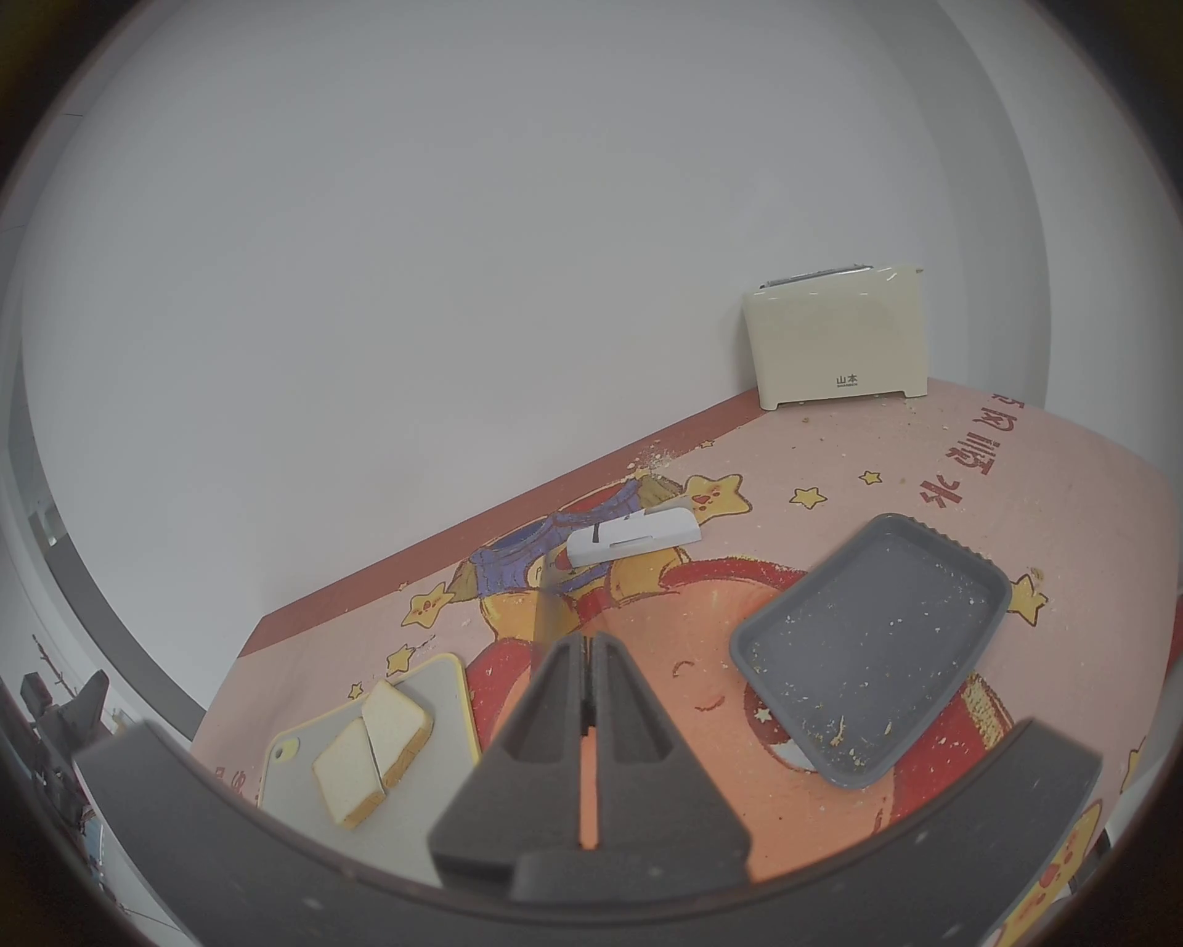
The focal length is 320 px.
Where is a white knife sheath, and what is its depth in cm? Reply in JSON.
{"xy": [634, 536], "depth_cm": 26.1}
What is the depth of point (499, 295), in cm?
34.7
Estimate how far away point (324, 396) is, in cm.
33.7
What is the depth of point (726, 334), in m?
0.426
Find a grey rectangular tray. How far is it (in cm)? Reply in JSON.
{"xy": [867, 648], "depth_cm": 11.6}
